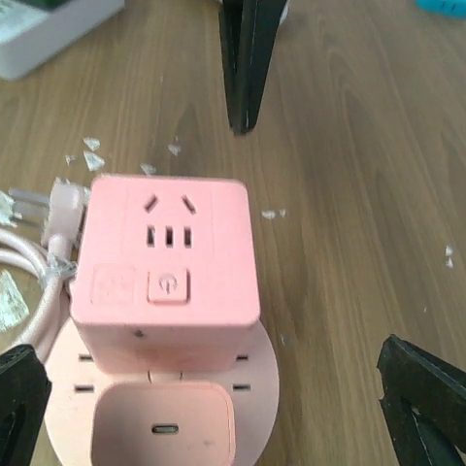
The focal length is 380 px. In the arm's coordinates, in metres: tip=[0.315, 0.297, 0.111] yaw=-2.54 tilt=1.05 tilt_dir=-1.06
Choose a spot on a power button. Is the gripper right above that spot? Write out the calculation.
Power button: at (167, 288)
Where the gripper would land: (200, 390)
Offset right in the picture ~ -0.012 m
Offset up in the picture ~ 0.027 m
Picture right, in the arm's axes = (cos(yaw), sin(yaw)) = (cos(-2.54), sin(-2.54)) = (-0.824, -0.566)
Picture up, in the arm's axes = (-sin(yaw), cos(yaw)) = (0.566, -0.824)
Move = offset right * picture right + offset up * picture up = -0.012 * (-0.824, -0.566) + 0.027 * (0.566, -0.824) = (0.025, -0.015) m
Goal = tip + move = (0.315, 0.297) + (0.025, -0.015) = (0.340, 0.282) m
Length of the move = sqrt(0.025**2 + (-0.015)**2) = 0.029 m
Lined up (within 0.02 m)? 0.029 >= 0.02, so no
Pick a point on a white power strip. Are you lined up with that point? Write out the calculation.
White power strip: at (22, 36)
Where the gripper would land: (200, 390)
Offset right in the picture ~ -0.131 m
Offset up in the picture ~ 0.258 m
Picture right, in the arm's axes = (cos(yaw), sin(yaw)) = (cos(-2.54), sin(-2.54)) = (-0.824, -0.566)
Picture up, in the arm's axes = (-sin(yaw), cos(yaw)) = (0.566, -0.824)
Move = offset right * picture right + offset up * picture up = -0.131 * (-0.824, -0.566) + 0.258 * (0.566, -0.824) = (0.254, -0.138) m
Goal = tip + move = (0.315, 0.297) + (0.254, -0.138) = (0.569, 0.159) m
Length of the move = sqrt(0.254**2 + (-0.138)**2) = 0.289 m
Lined up (within 0.02 m)? 0.289 >= 0.02, so no
